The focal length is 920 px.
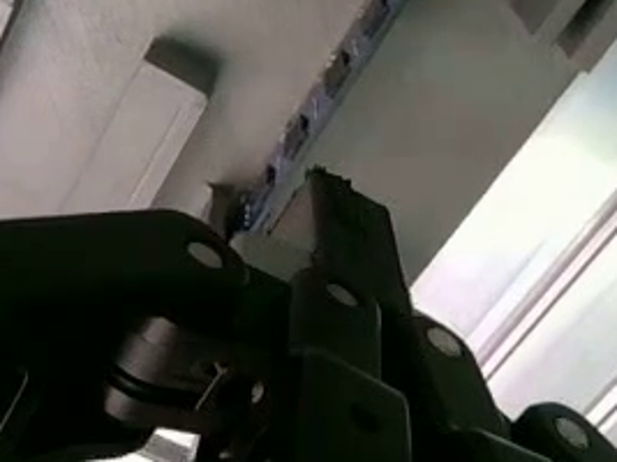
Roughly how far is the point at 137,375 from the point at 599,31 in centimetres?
12.7

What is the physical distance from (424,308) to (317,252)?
0.413 ft

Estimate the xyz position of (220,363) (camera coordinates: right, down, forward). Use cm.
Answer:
(-1.1, 1.7, 11.3)

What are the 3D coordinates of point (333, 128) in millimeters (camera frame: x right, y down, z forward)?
(6, -25, 228)

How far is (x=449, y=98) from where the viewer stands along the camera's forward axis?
223mm

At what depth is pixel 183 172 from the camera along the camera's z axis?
23.2 centimetres

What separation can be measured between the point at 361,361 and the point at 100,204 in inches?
5.22

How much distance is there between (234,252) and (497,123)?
0.121m

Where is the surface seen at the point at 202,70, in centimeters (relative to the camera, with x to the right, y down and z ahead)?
(-2.5, -3.7, 21.8)

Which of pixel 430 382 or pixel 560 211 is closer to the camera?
pixel 430 382

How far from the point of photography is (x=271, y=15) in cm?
21.3

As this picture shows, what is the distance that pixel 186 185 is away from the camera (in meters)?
0.234

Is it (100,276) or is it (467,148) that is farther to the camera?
(467,148)

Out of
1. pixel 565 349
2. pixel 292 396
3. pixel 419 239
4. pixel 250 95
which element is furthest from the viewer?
pixel 565 349

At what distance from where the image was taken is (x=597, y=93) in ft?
0.749

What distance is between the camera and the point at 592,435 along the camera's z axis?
0.127 metres

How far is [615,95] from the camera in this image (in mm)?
229

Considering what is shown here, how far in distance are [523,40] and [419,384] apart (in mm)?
122

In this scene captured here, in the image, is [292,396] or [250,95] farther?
[250,95]

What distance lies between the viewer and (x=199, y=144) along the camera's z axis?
22.9cm

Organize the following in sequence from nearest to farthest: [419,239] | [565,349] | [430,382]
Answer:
[430,382] → [419,239] → [565,349]

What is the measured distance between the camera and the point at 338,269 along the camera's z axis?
0.133 meters

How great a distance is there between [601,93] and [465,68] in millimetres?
36
